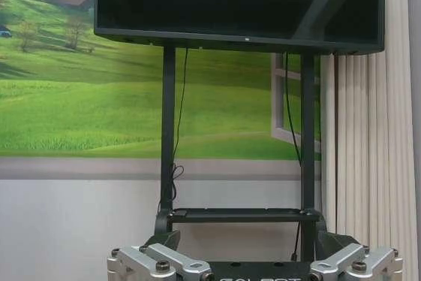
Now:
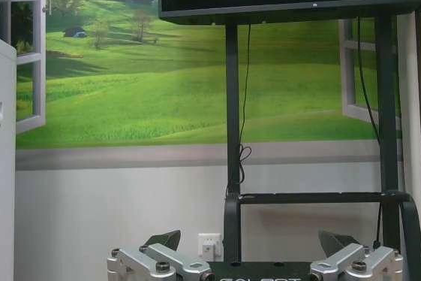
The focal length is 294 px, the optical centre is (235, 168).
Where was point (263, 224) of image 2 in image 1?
[194, 237]
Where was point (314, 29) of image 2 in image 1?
[248, 55]
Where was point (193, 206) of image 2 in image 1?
[125, 220]
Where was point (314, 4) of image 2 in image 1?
[247, 39]
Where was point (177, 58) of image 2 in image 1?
[113, 71]
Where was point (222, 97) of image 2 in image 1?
[158, 113]
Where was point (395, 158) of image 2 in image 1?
[312, 178]
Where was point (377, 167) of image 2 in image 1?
[298, 186]
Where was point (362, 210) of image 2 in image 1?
[285, 224]
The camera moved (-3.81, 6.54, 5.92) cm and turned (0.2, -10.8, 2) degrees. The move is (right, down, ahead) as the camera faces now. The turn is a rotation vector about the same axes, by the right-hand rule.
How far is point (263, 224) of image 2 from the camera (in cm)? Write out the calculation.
Same point in image 1: (194, 237)
Lens distortion: small
With the camera's turn undone = (194, 237) rotated by (-0.2, 10.8, -2) degrees = (252, 238)
Disparity in y = 238 - 224 = 14 px
Pixels from centre = 238 - 168 = 70 px
Depth = (focal length * move down - pixels from centre * move ahead) / disparity = (294 * 6.54 - 70 * 5.92) / 14 = (1922.76 - 414.4) / 14 = 1508.36 / 14 = 107.7 cm
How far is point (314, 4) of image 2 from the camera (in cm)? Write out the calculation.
Same point in image 1: (247, 39)
Lens distortion: small
With the camera's turn undone = (247, 39) rotated by (-0.2, 10.8, -2) degrees = (299, 36)
Disparity in y = 36 - 4 = 32 px
Pixels from centre = 36 - 168 = -132 px
Depth = (focal length * move down - pixels from centre * move ahead) / disparity = (294 * 6.54 - (-132) * 5.92) / 32 = (1922.76 - (-781.44)) / 32 = 2704.2 / 32 = 84.5 cm
